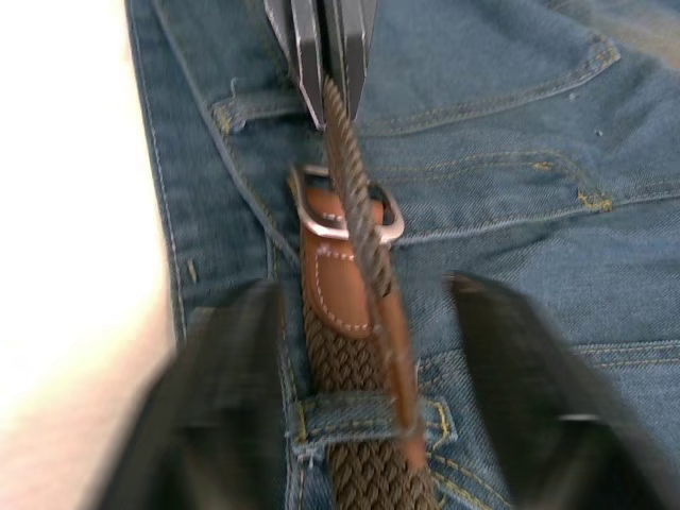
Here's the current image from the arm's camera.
Prompt: What's the camera depth reading for the spot at column 85, row 111? Answer in a sentence.
Response: The estimated depth of the spot at column 85, row 111 from the camera is 17.6 centimetres.

Prompt: camera to the spot at column 258, row 85 distance pls
Answer in a sentence.
Response: From where the picture was taken, the spot at column 258, row 85 is about 17.6 centimetres away.

Prompt: Depth check: which is nearer the camera, the spot at column 422, row 204 or the spot at column 89, row 279? Answer in a sentence.
Response: Of the spot at column 422, row 204 and the spot at column 89, row 279, the shallower in depth is the spot at column 89, row 279.

Prompt: Compare the depth of the spot at column 319, row 176 and the spot at column 678, row 235; which is closer to the camera? Answer in a sentence.
Response: Depth-wise, of the spot at column 319, row 176 and the spot at column 678, row 235, the nearer is the spot at column 319, row 176.

